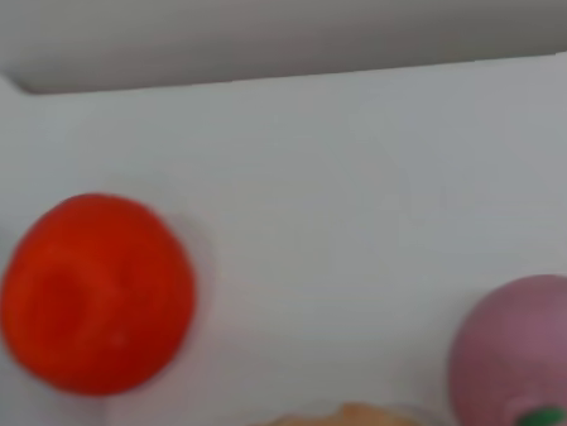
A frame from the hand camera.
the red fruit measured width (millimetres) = 80
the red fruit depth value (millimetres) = 304
